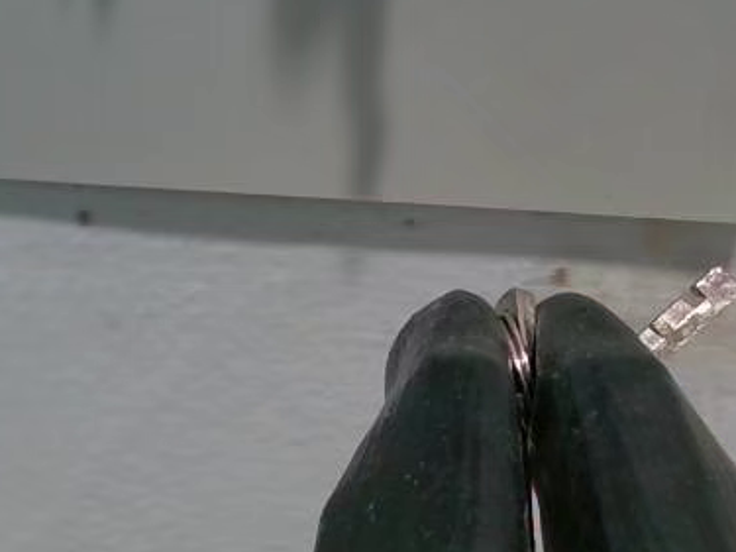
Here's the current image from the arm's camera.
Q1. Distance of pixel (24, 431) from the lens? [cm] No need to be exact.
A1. 24

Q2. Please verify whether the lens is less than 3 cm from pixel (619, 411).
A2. No

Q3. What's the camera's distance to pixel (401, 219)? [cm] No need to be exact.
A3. 18

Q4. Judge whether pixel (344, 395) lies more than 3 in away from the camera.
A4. Yes

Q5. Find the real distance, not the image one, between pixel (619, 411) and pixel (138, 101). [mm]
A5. 148

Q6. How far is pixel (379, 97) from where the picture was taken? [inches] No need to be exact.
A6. 7

